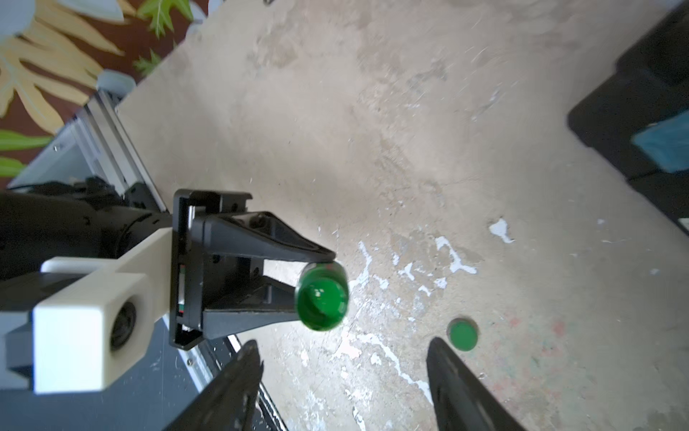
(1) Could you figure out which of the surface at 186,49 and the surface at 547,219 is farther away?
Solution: the surface at 186,49
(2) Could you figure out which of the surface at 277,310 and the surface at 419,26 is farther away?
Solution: the surface at 419,26
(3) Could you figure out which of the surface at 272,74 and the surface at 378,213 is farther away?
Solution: the surface at 272,74
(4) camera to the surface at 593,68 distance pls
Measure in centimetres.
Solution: about 31.1 centimeters
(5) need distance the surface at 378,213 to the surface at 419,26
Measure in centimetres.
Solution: about 26.7 centimeters
